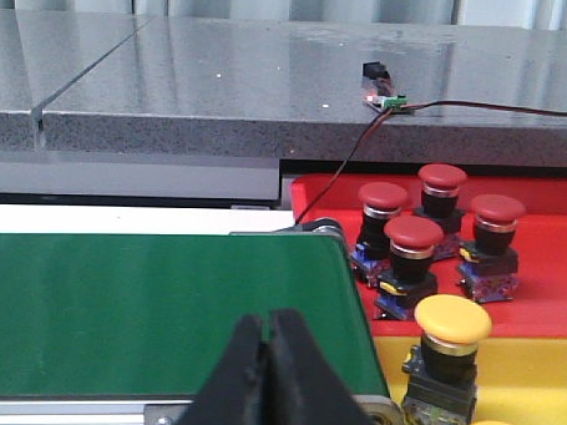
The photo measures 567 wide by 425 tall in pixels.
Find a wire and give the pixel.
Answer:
[494, 107]

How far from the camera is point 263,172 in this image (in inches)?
23.56

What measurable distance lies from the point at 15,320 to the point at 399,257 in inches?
9.26

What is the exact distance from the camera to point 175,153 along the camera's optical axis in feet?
1.861

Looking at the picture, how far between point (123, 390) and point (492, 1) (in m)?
1.147

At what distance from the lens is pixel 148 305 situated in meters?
0.336

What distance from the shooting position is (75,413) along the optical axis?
0.271m

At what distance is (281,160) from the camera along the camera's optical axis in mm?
594

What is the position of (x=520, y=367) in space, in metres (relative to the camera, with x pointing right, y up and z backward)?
(0.145, -0.095, -0.388)

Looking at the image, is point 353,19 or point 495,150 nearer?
point 495,150

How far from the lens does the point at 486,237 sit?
45.0 cm

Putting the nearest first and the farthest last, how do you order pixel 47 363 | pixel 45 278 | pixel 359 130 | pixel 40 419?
pixel 40 419, pixel 47 363, pixel 45 278, pixel 359 130

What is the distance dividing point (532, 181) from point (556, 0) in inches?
29.59

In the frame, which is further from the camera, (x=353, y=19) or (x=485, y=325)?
(x=353, y=19)

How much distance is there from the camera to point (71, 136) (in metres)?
0.557

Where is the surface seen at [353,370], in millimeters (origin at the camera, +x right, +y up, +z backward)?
(33, -75, -296)

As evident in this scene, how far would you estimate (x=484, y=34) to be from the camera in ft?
3.481

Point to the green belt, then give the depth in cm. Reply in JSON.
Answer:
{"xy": [95, 312], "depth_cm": 32.9}

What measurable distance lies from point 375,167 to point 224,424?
53.2cm

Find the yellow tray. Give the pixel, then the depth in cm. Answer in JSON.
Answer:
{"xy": [543, 388], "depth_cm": 39.0}
